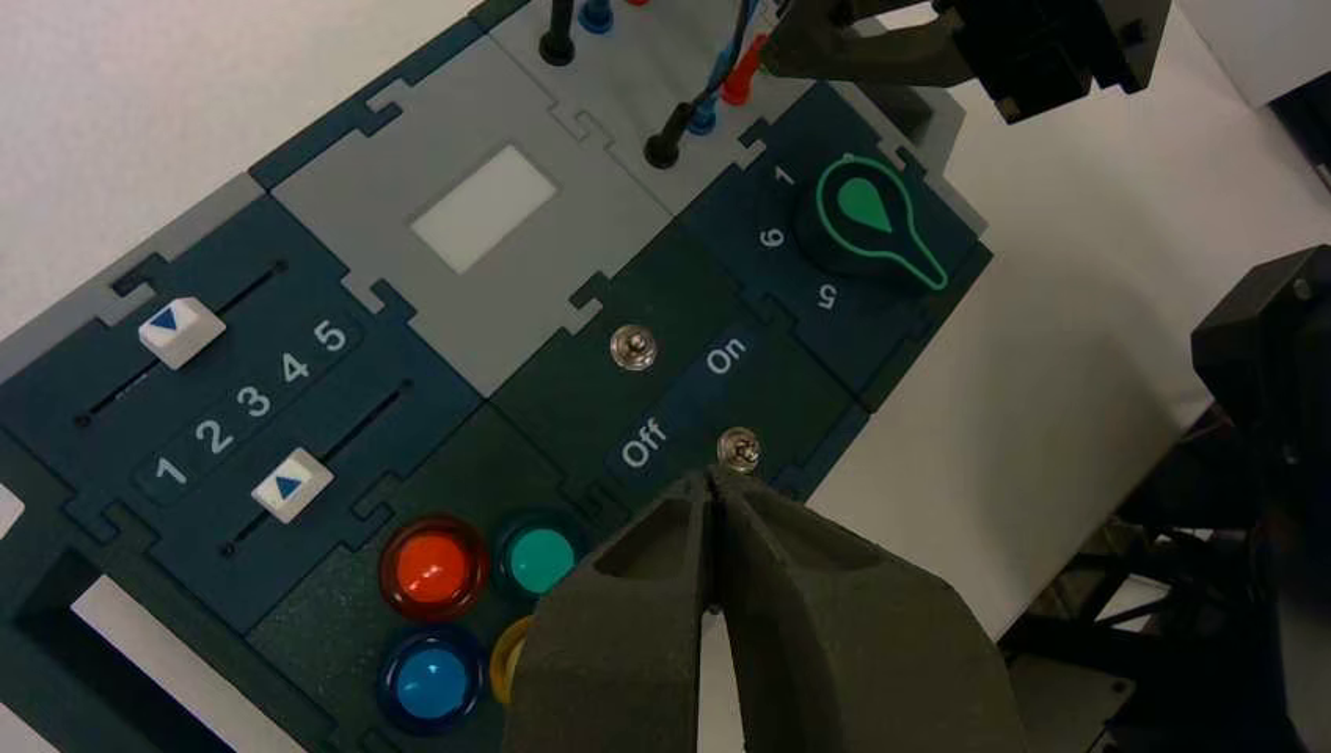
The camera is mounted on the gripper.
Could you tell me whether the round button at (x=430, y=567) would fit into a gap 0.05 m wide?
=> Yes.
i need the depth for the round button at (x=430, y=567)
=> Approx. 8.2 in.
